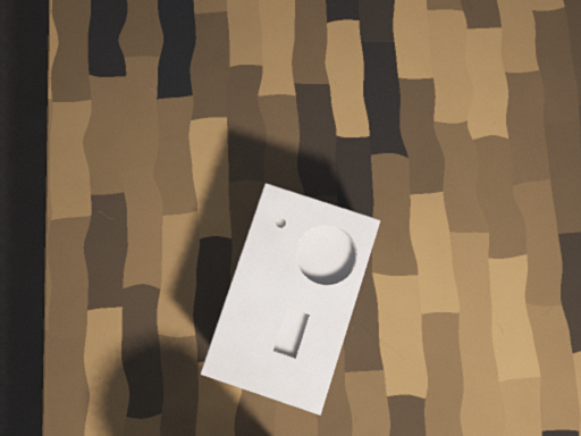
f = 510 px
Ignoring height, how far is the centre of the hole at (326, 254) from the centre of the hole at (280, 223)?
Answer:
Around 31 millimetres
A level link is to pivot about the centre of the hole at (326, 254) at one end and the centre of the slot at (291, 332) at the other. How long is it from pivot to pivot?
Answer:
Around 47 millimetres
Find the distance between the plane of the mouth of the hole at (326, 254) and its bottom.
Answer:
Around 9 millimetres
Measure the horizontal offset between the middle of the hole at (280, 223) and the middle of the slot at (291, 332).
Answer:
Around 60 millimetres
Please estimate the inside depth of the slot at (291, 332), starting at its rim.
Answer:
Around 5 millimetres
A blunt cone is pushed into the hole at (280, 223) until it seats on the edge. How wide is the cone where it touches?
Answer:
Around 6 millimetres
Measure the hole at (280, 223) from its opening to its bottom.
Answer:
Around 4 millimetres
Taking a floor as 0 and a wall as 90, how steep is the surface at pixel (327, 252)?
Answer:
Around 0 deg
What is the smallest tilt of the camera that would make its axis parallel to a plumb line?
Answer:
Around 7 deg
